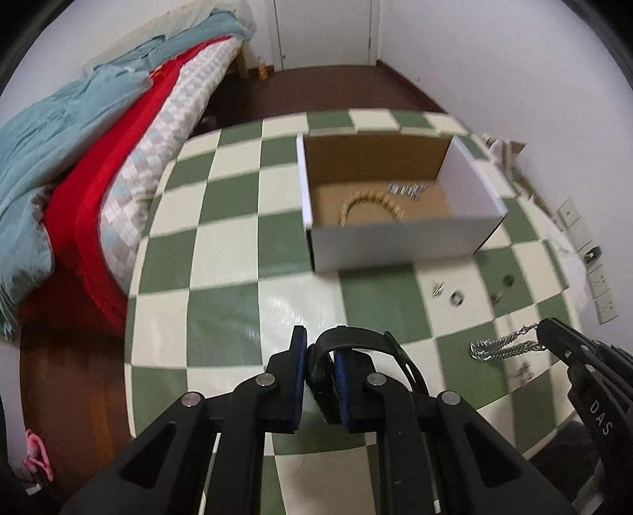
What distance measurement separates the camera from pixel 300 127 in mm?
346

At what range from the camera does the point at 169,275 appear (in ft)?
0.763

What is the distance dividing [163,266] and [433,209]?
0.322 m

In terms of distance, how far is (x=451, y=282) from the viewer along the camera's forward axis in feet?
0.717

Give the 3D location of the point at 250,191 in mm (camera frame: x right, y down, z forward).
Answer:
(-84, -96, 282)

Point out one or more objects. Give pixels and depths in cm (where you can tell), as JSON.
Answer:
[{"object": "black watch", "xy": [358, 345], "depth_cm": 9.9}, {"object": "checkered bench", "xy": [222, 305], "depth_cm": 21.6}, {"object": "wooden bead bracelet", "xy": [373, 198]}, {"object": "silver curb chain", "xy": [505, 349]}]

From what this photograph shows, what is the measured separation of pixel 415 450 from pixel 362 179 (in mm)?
279

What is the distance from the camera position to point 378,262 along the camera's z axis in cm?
22.3

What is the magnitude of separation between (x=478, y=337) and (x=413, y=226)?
0.427ft

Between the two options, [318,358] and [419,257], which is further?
[419,257]

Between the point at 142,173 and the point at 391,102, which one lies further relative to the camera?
the point at 391,102

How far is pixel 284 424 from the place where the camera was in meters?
0.066

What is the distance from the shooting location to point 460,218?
17.0 cm

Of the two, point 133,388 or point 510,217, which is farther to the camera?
point 510,217

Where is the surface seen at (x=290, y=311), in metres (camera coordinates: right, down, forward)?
(-0.025, 0.037, 0.213)

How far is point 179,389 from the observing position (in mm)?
178

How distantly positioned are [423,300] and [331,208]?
0.449ft

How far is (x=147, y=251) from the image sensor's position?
249mm
